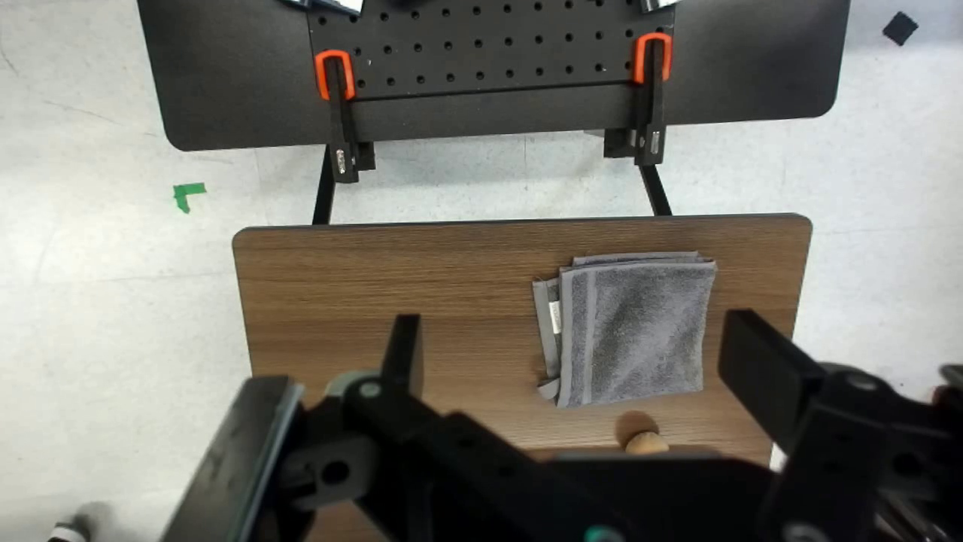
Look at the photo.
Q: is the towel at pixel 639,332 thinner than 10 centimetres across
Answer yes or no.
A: No
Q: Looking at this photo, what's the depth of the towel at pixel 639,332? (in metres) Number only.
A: 0.600
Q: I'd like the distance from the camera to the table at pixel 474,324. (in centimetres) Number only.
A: 63.1
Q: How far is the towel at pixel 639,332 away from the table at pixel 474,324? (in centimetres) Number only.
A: 18.2
